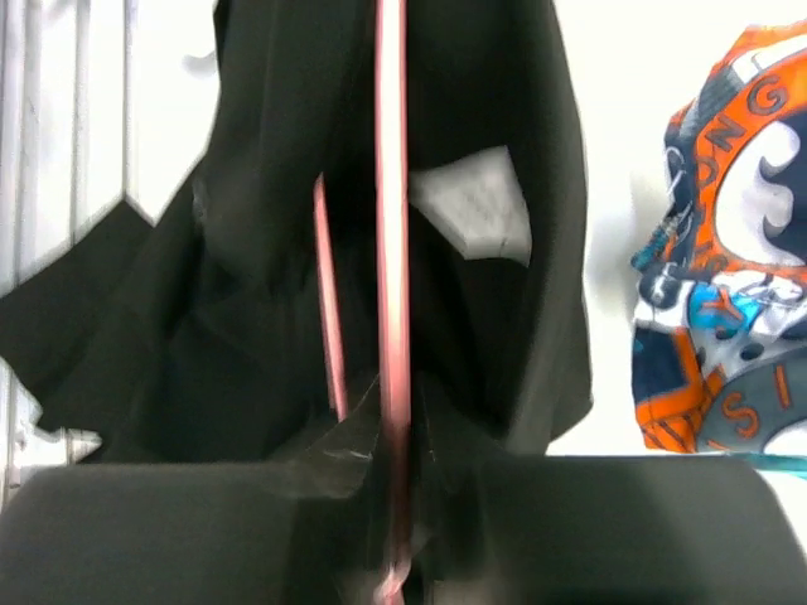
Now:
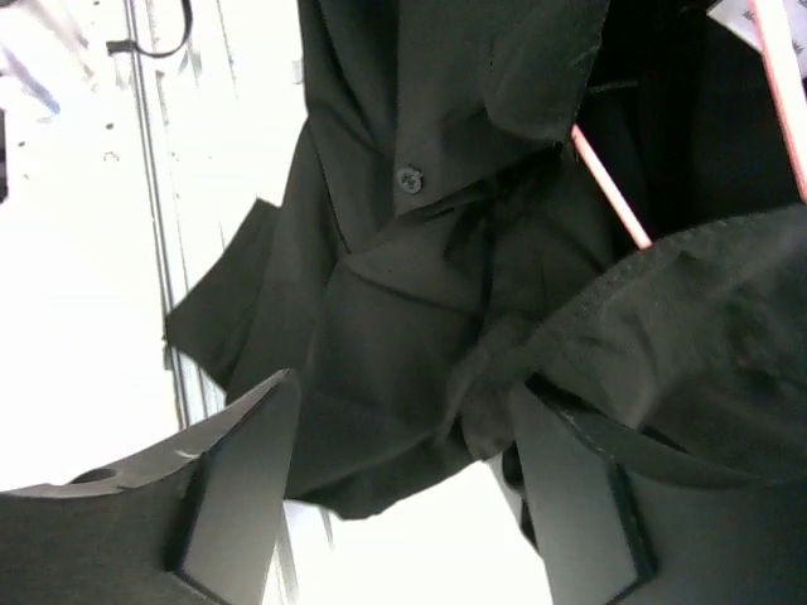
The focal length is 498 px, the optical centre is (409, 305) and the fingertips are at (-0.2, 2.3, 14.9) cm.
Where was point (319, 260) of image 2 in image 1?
[171, 299]
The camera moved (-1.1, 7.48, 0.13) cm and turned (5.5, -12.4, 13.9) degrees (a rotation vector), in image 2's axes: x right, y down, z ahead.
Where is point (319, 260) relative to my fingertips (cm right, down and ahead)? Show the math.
In image 1: (171, 299)
Lens distortion: small
With the camera's turn undone = (171, 299) rotated by (-5.5, 12.4, -13.9) degrees = (301, 387)
Disparity in y = 387 - 260 = 127 px
Pixels from centre = 387 - 305 = 82 px
Depth = (focal length × move down - pixels from centre × move ahead) / disparity = (498 × 7.48 - 82 × 0.13) / 127 = (3725.04 - 10.66) / 127 = 3714.38 / 127 = 29.2 cm
Right of the camera = (x - centre x) × depth / focal length = (319 - 409) × 29.2 / 498 = -5.3 cm
Down from the camera = (y - centre y) × depth / focal length = (260 - 305) × 29.2 / 498 = -2.6 cm
Offset = (right, down, depth) - fingertips = (-5.3, -2.6, 29.2) - (-0.2, 2.3, 14.9) = (-5.1, -4.9, 14.3) cm
Would closing now pinch that exact spot? no
